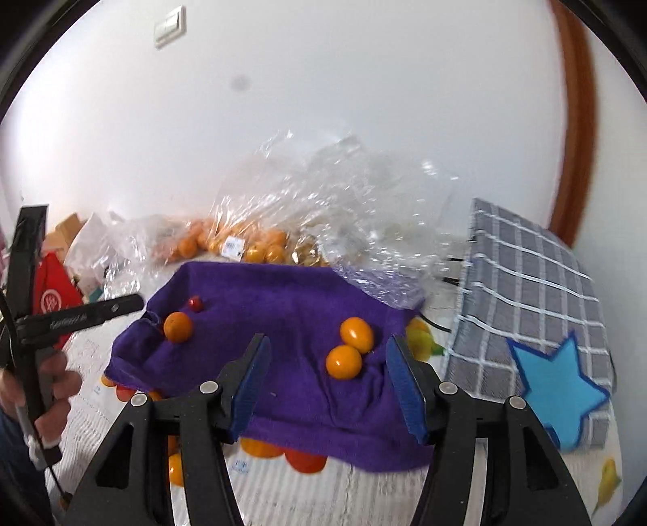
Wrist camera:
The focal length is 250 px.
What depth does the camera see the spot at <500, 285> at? 25.1 centimeters
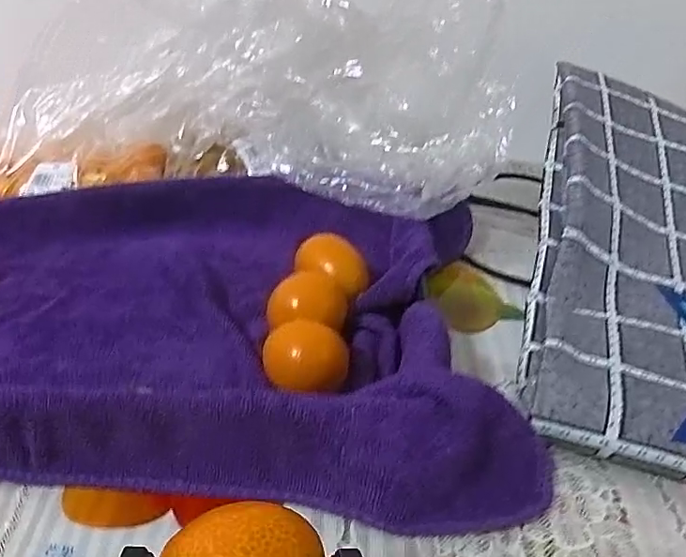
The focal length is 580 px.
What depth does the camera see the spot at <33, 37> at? 47.1 centimeters
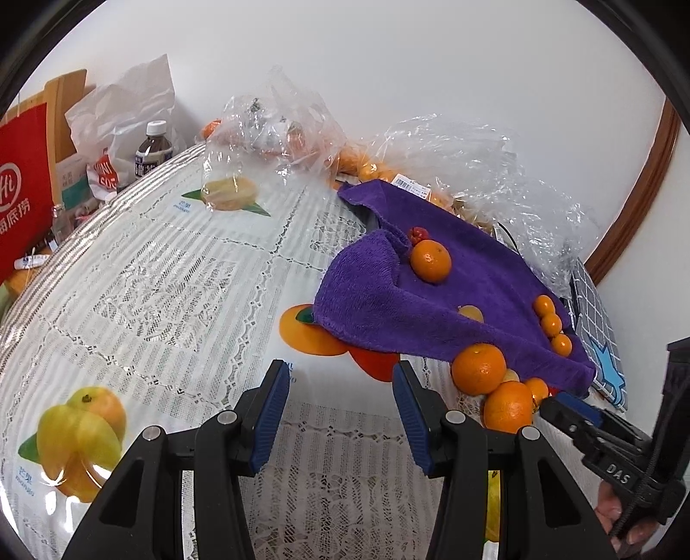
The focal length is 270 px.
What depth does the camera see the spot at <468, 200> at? 39.5 centimeters
